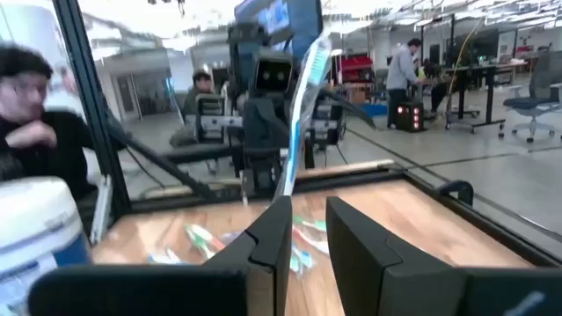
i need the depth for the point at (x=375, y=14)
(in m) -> 5.009 m
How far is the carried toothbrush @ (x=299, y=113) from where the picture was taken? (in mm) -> 252 mm
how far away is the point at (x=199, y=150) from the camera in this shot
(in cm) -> 106.7 cm
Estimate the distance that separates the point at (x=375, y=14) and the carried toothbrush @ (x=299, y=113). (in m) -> 5.615 m
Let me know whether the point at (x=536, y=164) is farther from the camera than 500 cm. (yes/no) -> no
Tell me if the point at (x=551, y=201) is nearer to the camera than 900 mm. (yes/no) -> no
